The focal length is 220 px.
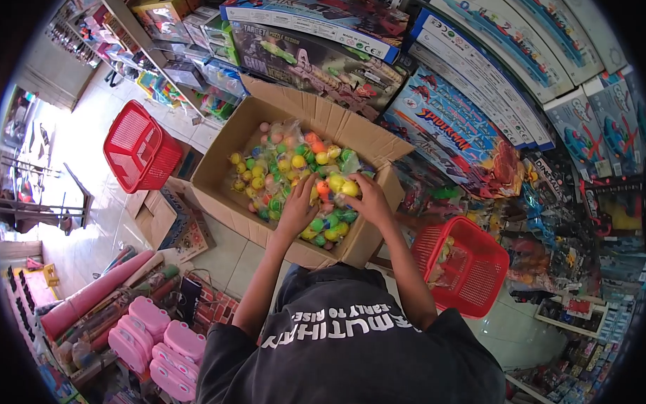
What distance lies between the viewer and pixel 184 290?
47.84 inches

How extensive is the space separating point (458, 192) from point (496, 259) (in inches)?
13.17

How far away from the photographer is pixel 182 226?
3.599 feet

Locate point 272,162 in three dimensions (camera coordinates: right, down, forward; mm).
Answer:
(-163, -129, 683)

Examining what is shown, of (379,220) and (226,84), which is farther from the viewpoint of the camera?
(226,84)

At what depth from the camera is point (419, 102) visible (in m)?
0.390

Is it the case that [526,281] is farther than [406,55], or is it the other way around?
[526,281]

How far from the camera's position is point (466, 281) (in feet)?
2.437

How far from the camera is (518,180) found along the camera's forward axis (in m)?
0.395

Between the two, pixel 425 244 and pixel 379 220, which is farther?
pixel 425 244

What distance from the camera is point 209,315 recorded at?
123.1 centimetres

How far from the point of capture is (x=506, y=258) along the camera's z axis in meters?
0.576

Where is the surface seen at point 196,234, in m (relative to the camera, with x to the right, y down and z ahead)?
(-0.817, 0.209, 1.213)

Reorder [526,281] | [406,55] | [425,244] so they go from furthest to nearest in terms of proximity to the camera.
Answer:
1. [526,281]
2. [425,244]
3. [406,55]

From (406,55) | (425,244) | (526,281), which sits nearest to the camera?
(406,55)

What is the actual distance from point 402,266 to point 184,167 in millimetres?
946

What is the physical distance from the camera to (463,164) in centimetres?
47.8

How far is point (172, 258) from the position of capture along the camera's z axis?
130.3cm

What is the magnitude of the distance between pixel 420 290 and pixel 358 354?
9.79 inches

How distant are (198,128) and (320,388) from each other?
1.681 metres

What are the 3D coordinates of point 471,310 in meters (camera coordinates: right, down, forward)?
(0.577, 0.426, 0.619)

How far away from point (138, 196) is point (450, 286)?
5.728 feet

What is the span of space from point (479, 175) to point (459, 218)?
6.20 inches
